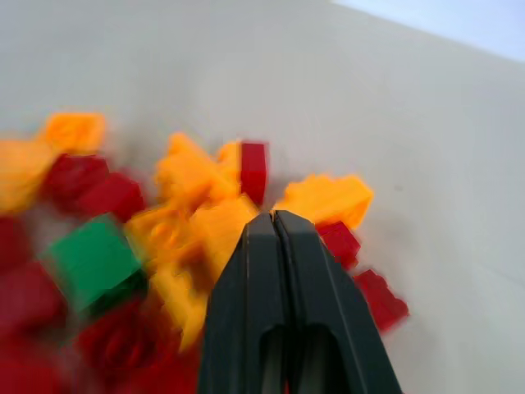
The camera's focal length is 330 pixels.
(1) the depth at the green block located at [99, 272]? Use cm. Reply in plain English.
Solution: The distance between the lens and the green block located at [99, 272] is 12.3 centimetres.
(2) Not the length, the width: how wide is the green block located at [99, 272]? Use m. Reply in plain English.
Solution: A grasp on the green block located at [99, 272] requires a jaw opening of about 0.029 metres.
